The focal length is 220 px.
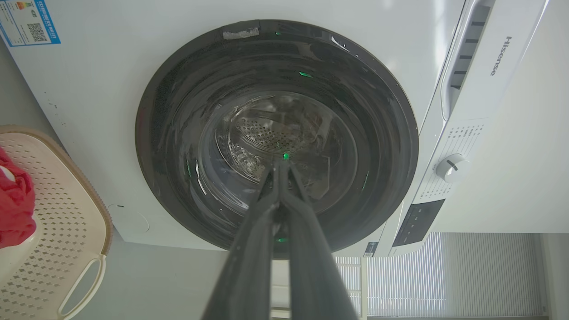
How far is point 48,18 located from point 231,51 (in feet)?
1.022

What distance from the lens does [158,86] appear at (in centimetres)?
33.4

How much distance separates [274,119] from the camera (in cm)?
42.4

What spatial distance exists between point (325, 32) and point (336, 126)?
0.155 metres

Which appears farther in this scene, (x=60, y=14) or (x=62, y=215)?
(x=62, y=215)

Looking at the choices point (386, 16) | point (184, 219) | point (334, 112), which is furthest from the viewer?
point (184, 219)

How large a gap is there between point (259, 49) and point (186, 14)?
0.119m

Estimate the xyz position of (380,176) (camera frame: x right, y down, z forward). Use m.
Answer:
(0.174, 0.030, 0.404)

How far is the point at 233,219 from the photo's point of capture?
0.502m

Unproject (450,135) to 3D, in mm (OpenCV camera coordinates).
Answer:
(302, -44, 395)

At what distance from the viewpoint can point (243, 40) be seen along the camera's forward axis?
0.292 meters

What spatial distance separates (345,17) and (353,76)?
7.8cm

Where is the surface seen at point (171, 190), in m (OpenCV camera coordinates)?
(-0.225, 0.061, 0.442)

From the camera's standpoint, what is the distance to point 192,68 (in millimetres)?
318

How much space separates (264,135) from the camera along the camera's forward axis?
45.1 centimetres

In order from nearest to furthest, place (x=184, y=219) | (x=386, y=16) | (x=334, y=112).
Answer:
(x=386, y=16), (x=334, y=112), (x=184, y=219)

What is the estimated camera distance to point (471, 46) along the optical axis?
30.9cm

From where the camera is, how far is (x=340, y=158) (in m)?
0.431

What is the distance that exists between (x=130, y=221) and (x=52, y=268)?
0.626ft

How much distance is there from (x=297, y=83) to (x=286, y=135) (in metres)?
0.128

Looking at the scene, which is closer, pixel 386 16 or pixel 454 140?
pixel 386 16

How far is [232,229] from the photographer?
19.82 inches
